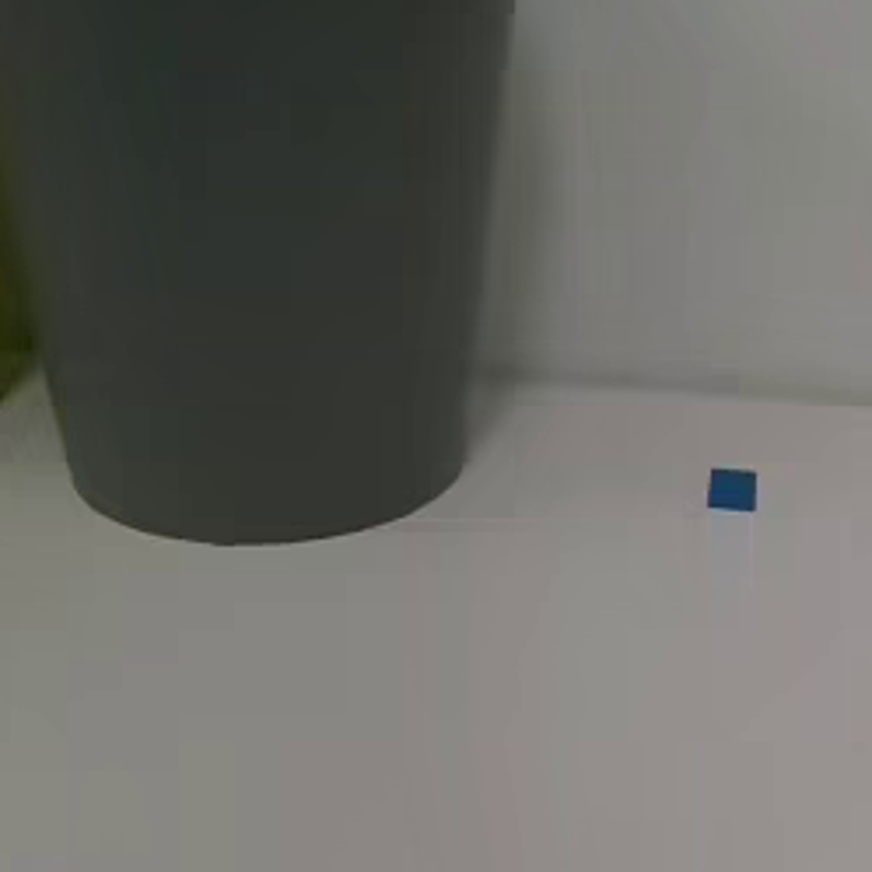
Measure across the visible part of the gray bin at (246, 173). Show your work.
Real size ≈ 16.3 cm
Edges: (6, 186), (489, 204)
Size in pixels = √((489 − 6)² + (204 − 186)²) = 483 px
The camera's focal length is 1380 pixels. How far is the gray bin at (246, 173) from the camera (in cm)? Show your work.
Distance from the camera = focal length × real size / size in pixels = 1380 × 16.3 / 483 = 46.6 cm
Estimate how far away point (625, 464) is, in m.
0.570
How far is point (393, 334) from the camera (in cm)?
47.7
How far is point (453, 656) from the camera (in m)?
0.431
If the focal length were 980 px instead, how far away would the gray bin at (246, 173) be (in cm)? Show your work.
Distance from the camera = focal length × real size / size in pixels = 980 × 16.3 / 483 = 33.1 cm
